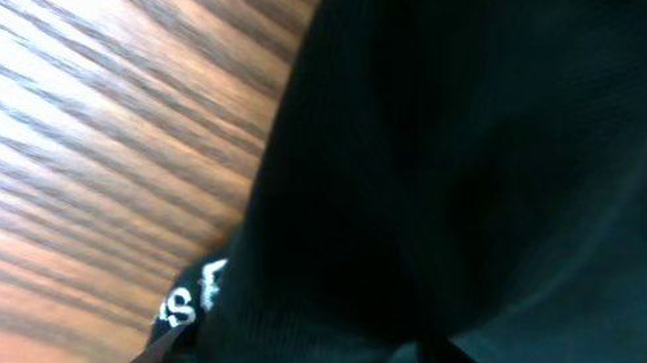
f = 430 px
Input: distance the point at (318, 313) and the point at (321, 12)
[mm] Roughly is fine.
Output: 69 mm.
Input: So how far away from us is the point at (551, 61) in this picture, in mm? Roughly is fine.
Output: 85 mm.
Input: Estimate depth: the point at (321, 12). [mm] Roughly is fine.
Output: 75 mm.
Input: Estimate the distance from the camera to the point at (318, 313). [mm] Roughly is fine.
Output: 106 mm.
Input: depth of the point at (171, 216)
[mm] Roughly is fine.
Output: 100 mm.
Input: Can you measure the point at (171, 216) to the point at (61, 193), in mm? Roughly is fine.
Output: 24 mm.
Input: What distance separates the point at (246, 91) from the camera, in mm? Roughly is fine.
Output: 84 mm.
Input: what depth is the point at (61, 193) at
[mm] Roughly is fine.
Output: 93 mm.
